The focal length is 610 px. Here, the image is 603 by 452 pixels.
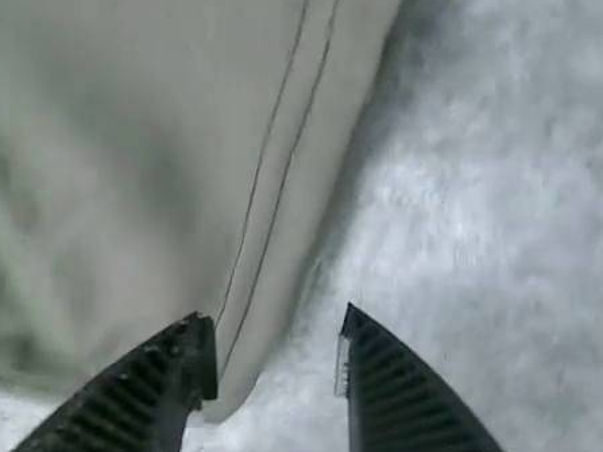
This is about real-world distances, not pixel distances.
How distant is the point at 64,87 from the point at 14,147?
0.025 meters

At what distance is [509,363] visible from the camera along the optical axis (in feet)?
0.671

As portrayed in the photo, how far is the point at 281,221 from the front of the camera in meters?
0.177

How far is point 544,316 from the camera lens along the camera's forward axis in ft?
0.642

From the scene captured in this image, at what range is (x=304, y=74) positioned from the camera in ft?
0.513

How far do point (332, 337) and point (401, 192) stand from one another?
5.5 cm

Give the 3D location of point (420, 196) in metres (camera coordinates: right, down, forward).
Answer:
(0.033, -0.008, 0.175)

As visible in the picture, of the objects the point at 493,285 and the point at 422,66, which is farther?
the point at 493,285

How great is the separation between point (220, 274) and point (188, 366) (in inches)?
2.86

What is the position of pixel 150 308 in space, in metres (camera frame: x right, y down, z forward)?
(-0.049, 0.027, 0.195)

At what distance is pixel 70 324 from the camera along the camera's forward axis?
0.200 m

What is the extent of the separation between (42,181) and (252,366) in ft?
0.295

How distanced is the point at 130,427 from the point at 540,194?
0.129m

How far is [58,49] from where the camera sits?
154mm

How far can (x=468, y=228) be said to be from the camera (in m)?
0.180

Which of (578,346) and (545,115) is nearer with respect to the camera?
(545,115)

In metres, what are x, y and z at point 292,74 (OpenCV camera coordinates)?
(-0.002, -0.038, 0.156)

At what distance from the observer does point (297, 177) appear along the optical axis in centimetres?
17.1

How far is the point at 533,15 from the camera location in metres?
0.151
